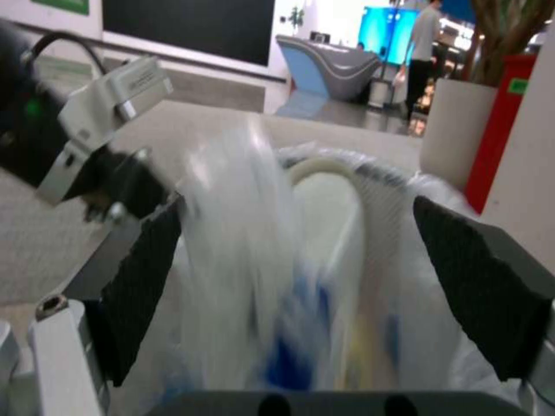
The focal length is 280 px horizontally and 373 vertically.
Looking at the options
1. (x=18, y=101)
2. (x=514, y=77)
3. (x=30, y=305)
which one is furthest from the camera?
(x=514, y=77)

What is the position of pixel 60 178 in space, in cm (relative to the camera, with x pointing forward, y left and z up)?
(15.7, 12.2, 1.2)

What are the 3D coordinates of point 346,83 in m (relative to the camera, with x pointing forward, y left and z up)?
(5.053, -1.233, 1.679)

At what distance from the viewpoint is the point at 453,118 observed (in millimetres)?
1275

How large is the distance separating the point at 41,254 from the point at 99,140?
2.447ft

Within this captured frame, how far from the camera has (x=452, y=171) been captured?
1.31 meters

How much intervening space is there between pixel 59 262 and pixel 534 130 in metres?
1.39

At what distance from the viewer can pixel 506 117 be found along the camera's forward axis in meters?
1.06

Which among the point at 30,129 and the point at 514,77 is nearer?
the point at 30,129

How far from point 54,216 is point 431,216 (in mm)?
1036

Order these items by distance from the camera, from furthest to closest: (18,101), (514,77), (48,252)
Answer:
1. (514,77)
2. (48,252)
3. (18,101)

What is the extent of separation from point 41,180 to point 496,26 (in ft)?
5.50

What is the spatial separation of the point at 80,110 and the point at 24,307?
60.4 cm

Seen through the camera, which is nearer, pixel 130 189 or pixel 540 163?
pixel 130 189

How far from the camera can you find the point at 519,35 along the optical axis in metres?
1.20

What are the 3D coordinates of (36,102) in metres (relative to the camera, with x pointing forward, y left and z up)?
(0.150, 0.129, 0.042)

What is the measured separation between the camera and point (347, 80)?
504.7cm

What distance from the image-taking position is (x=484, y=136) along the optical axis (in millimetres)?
1133

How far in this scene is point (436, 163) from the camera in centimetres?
136.6

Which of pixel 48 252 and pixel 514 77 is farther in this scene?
pixel 514 77

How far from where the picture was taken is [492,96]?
1.16m

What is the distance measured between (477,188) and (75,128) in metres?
1.38

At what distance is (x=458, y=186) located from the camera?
1.29 m
